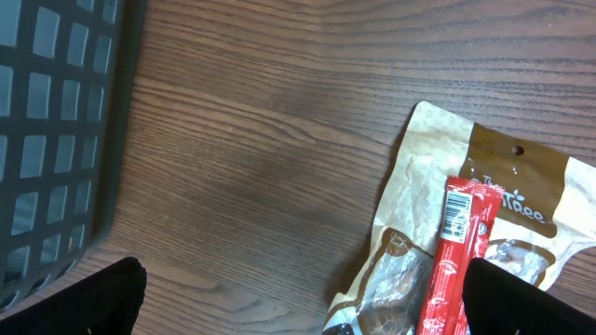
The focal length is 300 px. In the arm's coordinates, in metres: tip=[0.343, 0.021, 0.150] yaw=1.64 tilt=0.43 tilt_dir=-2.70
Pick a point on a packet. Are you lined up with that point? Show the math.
Packet: at (545, 221)
Where the gripper would land: (329, 198)
Error right in the image ≈ 0.149 m
Error up in the image ≈ -0.007 m
Image right, in the arm's axes = (cos(yaw), sin(yaw)) = (cos(1.64), sin(1.64)) = (-0.069, 0.998)
Image up, in the arm's axes = (-sin(yaw), cos(yaw)) = (-0.998, -0.069)
Move = error right × image right + error up × image up = 0.149 × (-0.069, 0.998) + (-0.007) × (-0.998, -0.069) = (-0.003, 0.149) m
New position = tip + move = (0.343, 0.021) + (-0.003, 0.149) = (0.340, 0.170) m
Distance to move = √((-0.003)² + 0.149²) = 0.149 m
Lined up (within 0.02 m)? 0.149 ≥ 0.02, so no
